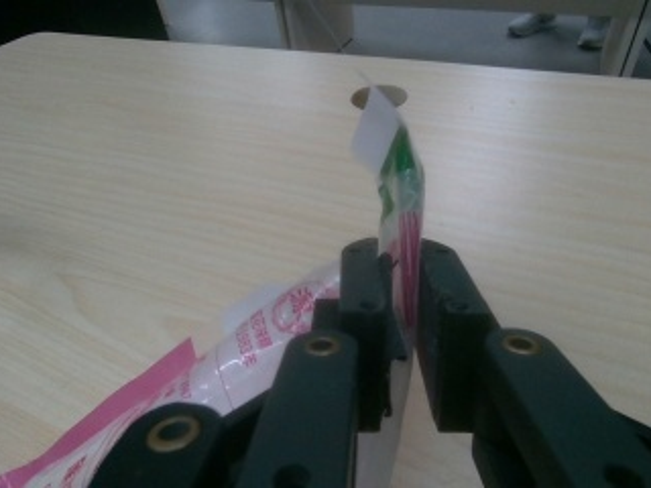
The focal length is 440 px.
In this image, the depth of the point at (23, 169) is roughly 37.4 cm.
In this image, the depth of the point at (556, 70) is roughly 176.3 cm.
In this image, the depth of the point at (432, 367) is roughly 7.7 cm.
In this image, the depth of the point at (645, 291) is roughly 21.4 cm.
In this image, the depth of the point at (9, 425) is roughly 21.0 cm.
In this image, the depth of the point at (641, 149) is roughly 29.4 cm.
